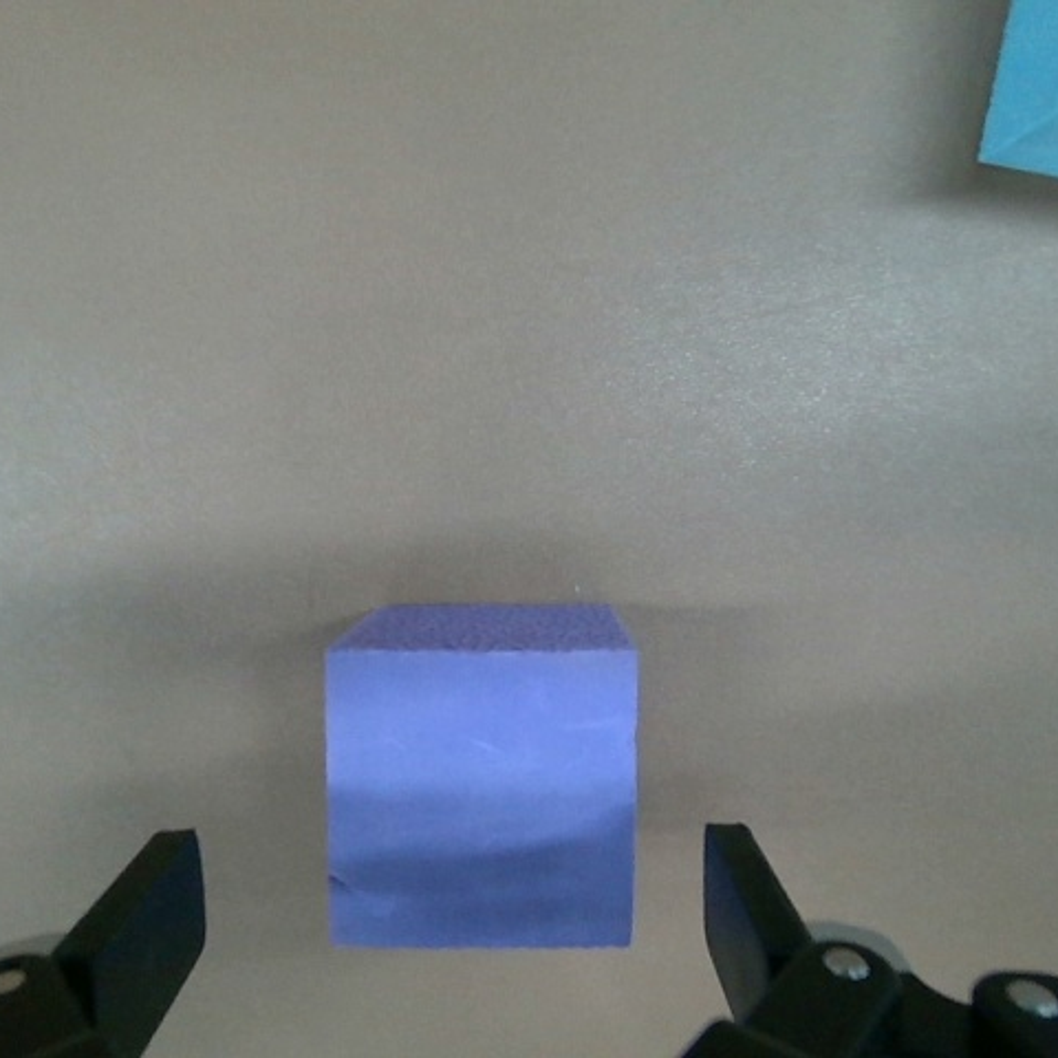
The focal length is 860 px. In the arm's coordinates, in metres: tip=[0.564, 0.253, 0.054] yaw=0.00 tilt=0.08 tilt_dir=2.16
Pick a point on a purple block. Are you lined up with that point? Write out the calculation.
Purple block: pixel (483, 772)
Where the gripper would land: (454, 842)
Offset right in the image ≈ 0.006 m
Offset up in the image ≈ 0.016 m
Image right, in the arm's axes = (cos(yaw), sin(yaw)) = (cos(0.00), sin(0.00)) = (1.000, 0.000)
Image up, in the arm's axes = (-sin(yaw), cos(yaw)) = (0.000, 1.000)
Move = offset right · image right + offset up · image up = 0.006 · (1.000, 0.000) + 0.016 · (0.000, 1.000) = (0.006, 0.016) m
New position = tip + move = (0.564, 0.253) + (0.006, 0.016) = (0.570, 0.269) m
Distance to move = √(0.006² + 0.016²) = 0.017 m
Lined up (within 0.02 m)? 0.017 < 0.02, so yes
